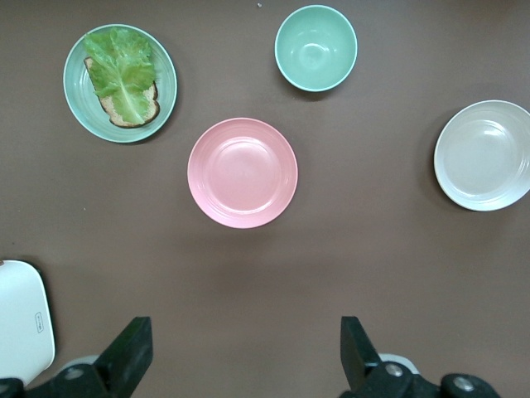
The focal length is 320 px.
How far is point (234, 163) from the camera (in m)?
0.59
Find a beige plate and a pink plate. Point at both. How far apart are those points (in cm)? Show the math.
Beige plate: at (484, 154), depth ≈ 58.2 cm
Pink plate: at (242, 173), depth ≈ 59.7 cm
Difference across the image ≈ 44.6 cm
Depth difference = 59.7 - 58.2 = 1.5 cm
Straight-line distance = sqrt(difference across the image^2 + depth difference^2) = sqrt(44.6^2 + 1.5^2) = 44.6 cm
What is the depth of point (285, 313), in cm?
63.6
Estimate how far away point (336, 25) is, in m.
0.53
